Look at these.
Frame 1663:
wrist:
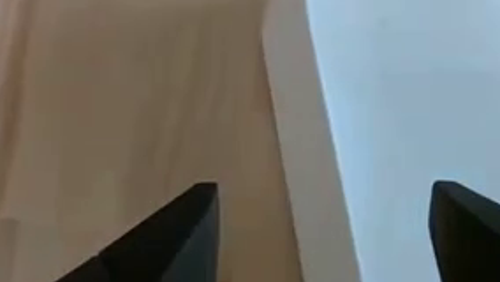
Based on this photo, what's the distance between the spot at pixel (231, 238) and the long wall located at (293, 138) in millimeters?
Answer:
39 mm.
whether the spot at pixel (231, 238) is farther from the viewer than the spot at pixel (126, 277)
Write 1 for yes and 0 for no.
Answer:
1
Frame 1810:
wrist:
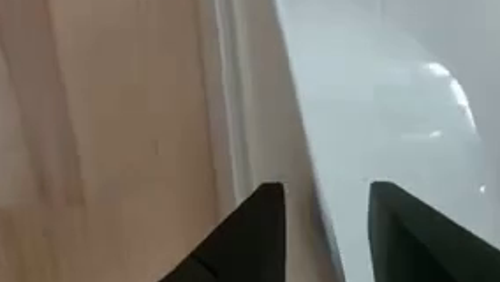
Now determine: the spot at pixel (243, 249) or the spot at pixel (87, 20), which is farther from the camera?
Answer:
The spot at pixel (87, 20).
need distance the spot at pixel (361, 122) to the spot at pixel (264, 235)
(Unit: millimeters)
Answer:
153 mm.
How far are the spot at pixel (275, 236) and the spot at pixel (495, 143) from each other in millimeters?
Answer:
187 mm.
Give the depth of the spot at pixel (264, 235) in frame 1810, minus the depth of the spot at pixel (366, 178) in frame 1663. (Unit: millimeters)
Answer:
-124 mm.
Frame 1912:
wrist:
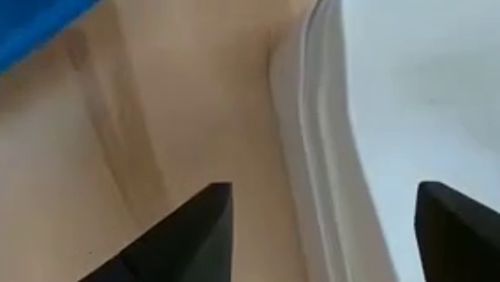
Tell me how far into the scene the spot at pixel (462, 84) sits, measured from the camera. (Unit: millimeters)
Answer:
269 mm.
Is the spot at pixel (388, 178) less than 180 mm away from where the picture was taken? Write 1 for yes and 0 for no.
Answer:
0
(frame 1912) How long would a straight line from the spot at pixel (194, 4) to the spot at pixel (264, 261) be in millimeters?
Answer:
116 mm.
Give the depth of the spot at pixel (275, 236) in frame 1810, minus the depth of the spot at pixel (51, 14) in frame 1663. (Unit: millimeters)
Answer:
-114 mm.
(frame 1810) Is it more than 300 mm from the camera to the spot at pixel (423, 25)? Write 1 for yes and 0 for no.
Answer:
0
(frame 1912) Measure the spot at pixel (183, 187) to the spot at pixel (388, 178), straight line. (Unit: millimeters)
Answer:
93 mm.
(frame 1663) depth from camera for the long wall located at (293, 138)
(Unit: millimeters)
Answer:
184 mm.
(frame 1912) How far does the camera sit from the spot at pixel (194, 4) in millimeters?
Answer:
248 mm.
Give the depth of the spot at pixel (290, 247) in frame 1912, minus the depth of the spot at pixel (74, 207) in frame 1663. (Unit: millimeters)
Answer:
79 mm.
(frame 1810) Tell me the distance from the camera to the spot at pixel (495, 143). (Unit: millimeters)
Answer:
241 mm.
